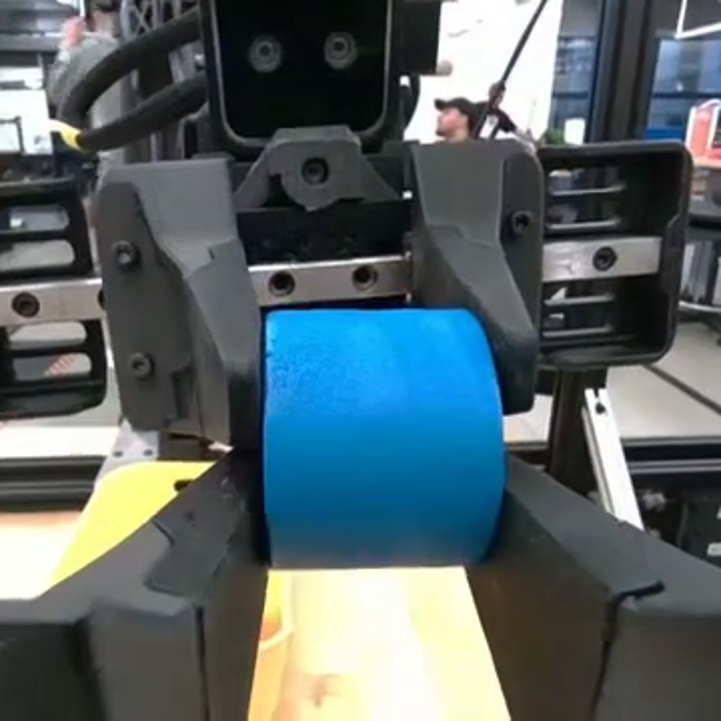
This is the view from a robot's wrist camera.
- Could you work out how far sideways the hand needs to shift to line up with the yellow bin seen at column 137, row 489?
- 133 mm to the left.
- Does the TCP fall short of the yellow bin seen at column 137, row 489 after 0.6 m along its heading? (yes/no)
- no
